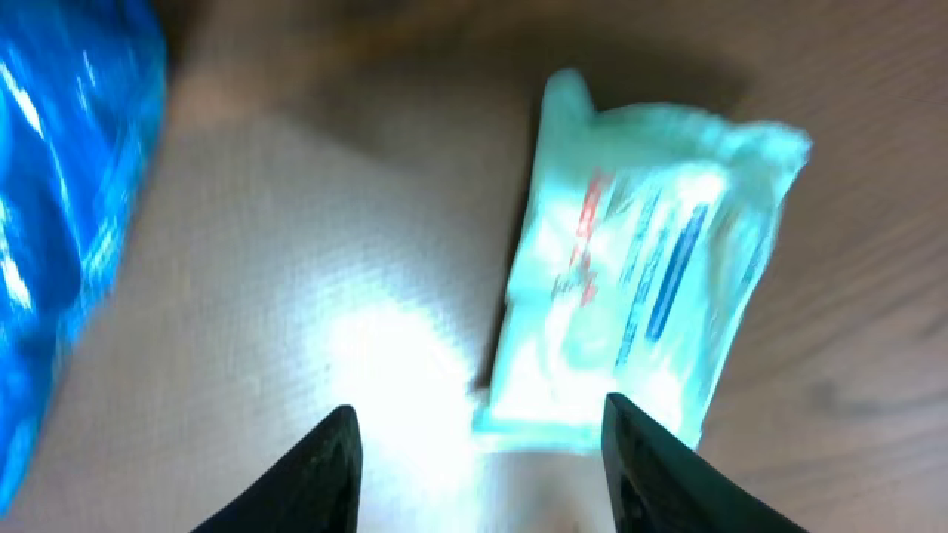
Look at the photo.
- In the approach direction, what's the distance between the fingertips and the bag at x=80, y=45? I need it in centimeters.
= 5
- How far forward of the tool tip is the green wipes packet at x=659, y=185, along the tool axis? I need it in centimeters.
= 7
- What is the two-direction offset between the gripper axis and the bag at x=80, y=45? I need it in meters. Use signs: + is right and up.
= (-0.09, 0.07)
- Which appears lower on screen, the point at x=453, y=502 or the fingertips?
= the point at x=453, y=502
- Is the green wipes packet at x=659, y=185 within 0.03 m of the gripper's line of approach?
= nope
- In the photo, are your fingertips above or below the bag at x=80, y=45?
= below
